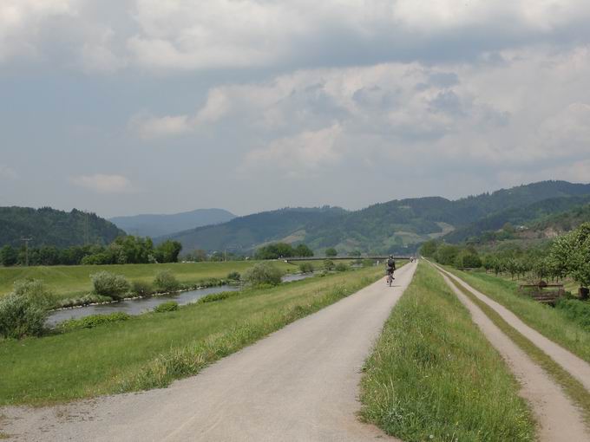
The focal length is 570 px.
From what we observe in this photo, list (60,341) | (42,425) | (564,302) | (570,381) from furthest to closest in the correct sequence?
(564,302) > (60,341) > (570,381) > (42,425)

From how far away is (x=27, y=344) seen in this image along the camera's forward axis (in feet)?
107

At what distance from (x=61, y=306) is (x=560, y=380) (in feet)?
191

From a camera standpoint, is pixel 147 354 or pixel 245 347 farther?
pixel 147 354

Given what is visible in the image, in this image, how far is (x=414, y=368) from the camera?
531 inches

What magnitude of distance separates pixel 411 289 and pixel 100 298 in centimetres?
4770

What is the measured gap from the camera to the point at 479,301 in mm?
51562

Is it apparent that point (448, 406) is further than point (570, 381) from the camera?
No

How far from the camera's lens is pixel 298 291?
5716 centimetres

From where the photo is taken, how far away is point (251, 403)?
452 inches

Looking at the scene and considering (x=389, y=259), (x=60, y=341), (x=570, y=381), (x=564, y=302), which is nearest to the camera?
(x=570, y=381)

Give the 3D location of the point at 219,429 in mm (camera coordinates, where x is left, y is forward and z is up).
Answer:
(1318, 9812, -3622)

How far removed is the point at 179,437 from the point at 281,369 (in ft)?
18.9

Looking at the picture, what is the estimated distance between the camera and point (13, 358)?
2789 centimetres

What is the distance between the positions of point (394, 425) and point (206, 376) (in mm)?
5888

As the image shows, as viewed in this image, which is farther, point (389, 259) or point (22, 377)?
point (389, 259)

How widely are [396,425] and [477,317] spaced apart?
2997 centimetres

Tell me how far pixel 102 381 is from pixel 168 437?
10811 millimetres

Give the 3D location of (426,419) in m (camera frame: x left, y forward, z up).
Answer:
(-2.43, 10.45, -3.67)

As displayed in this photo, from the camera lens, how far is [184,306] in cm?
5672

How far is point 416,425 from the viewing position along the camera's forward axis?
10078mm

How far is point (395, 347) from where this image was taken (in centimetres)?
1545

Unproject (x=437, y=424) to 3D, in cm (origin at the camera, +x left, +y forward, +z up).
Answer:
(-259, 1027, -370)
